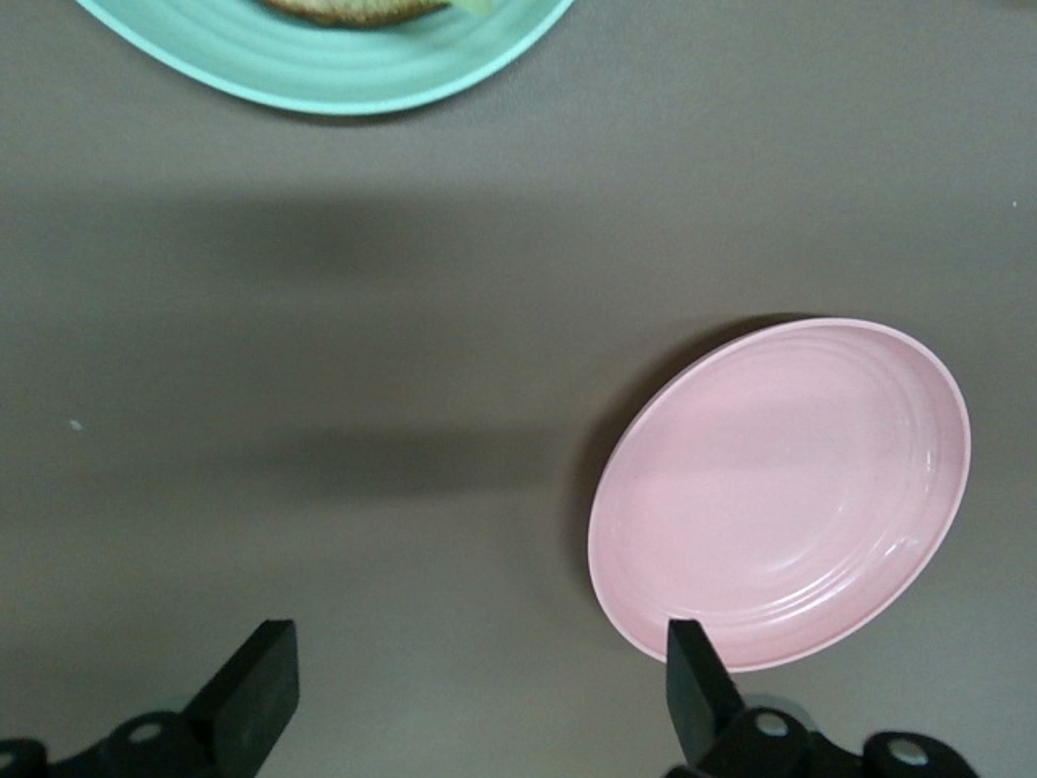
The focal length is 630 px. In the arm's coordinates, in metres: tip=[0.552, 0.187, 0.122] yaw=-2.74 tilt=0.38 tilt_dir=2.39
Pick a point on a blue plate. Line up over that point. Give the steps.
Blue plate: at (268, 57)
Going straight down, the gripper lands at: (453, 420)
Offset right in the image ≈ -0.050 m
Offset up in the image ≈ 0.142 m
Image right, in the arm's axes = (cos(yaw), sin(yaw)) = (cos(-2.74), sin(-2.74)) = (-0.920, -0.391)
Image up, in the arm's axes = (-sin(yaw), cos(yaw)) = (0.391, -0.920)
Move = offset right × image right + offset up × image up = -0.050 × (-0.920, -0.391) + 0.142 × (0.391, -0.920) = (0.102, -0.111) m
New position = tip + move = (0.552, 0.187) + (0.102, -0.111) = (0.654, 0.076) m
Length of the move = √(0.102² + (-0.111)²) = 0.151 m
Lined up before the move (within 0.02 m)? 0.151 ≥ 0.02, so no
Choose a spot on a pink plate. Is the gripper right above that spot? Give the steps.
Pink plate: at (783, 487)
Going straight down, the gripper lands at: (453, 420)
Offset right in the image ≈ 0.166 m
Offset up in the image ≈ -0.056 m
Image right, in the arm's axes = (cos(yaw), sin(yaw)) = (cos(-2.74), sin(-2.74)) = (-0.920, -0.391)
Image up, in the arm's axes = (-sin(yaw), cos(yaw)) = (0.391, -0.920)
Move = offset right × image right + offset up × image up = 0.166 × (-0.920, -0.391) + (-0.056) × (0.391, -0.920) = (-0.175, -0.013) m
New position = tip + move = (0.552, 0.187) + (-0.175, -0.013) = (0.377, 0.174) m
Length of the move = √((-0.175)² + (-0.013)²) = 0.175 m
Lined up (within 0.02 m)? 0.175 ≥ 0.02, so no
